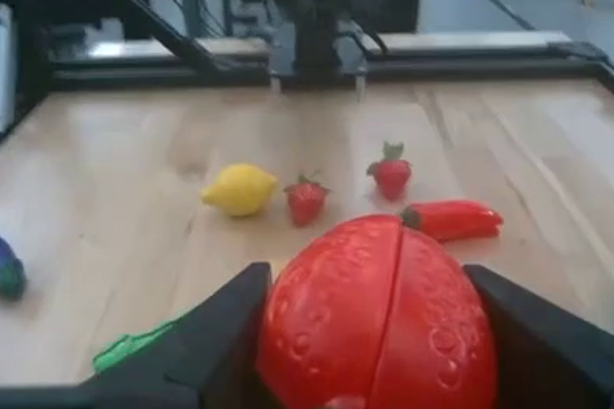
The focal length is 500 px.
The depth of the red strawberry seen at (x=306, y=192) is 0.41 meters.
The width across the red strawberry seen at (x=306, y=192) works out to 0.03 meters.
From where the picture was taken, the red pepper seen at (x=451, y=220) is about 0.39 meters away.
